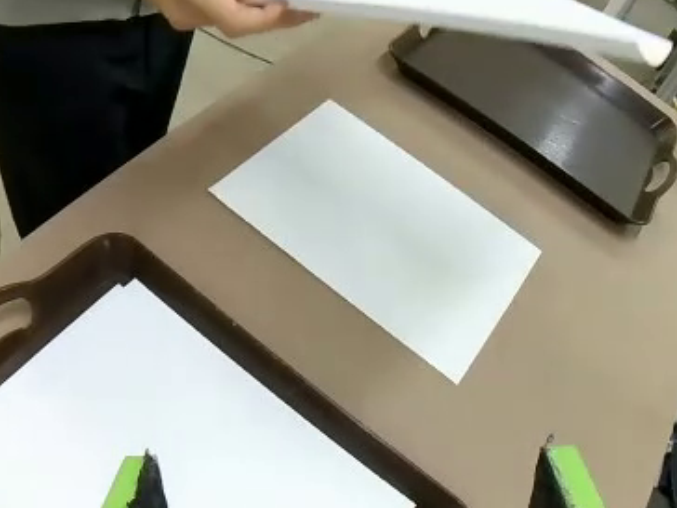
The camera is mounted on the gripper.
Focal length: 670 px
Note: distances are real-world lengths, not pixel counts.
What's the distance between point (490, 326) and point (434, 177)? roughly 18.5 centimeters
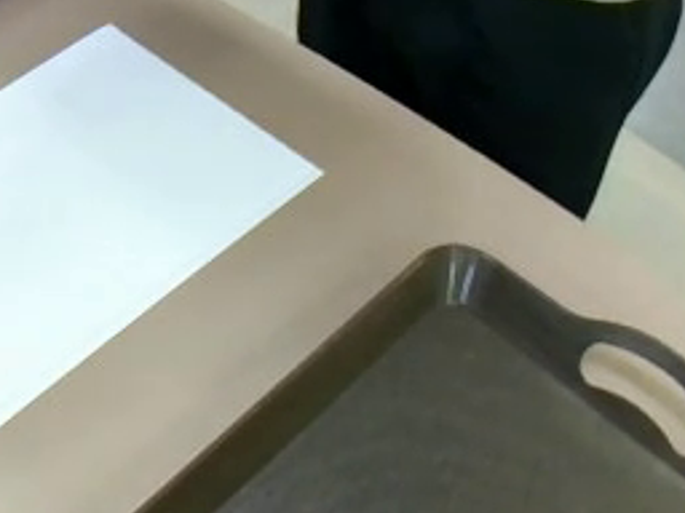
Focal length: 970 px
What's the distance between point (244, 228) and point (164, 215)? roughly 5.0 centimeters
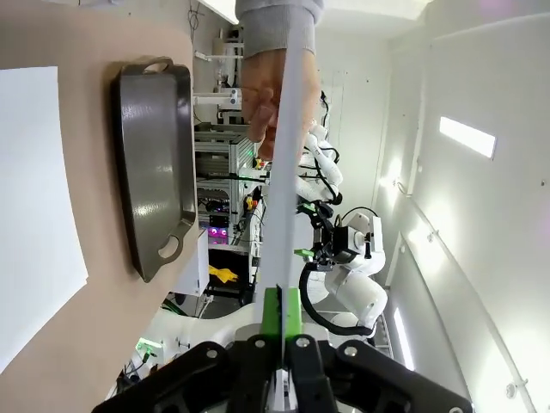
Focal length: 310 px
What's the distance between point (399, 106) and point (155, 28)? roughly 468.3 centimeters
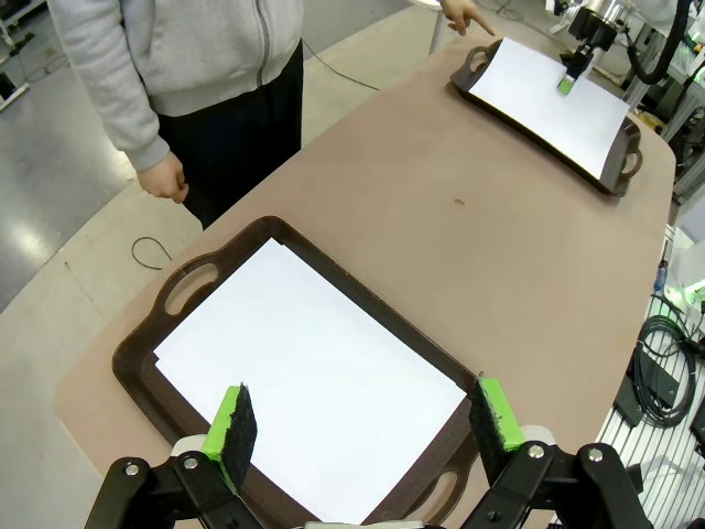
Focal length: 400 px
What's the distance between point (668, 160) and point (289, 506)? roughly 101.0 centimeters
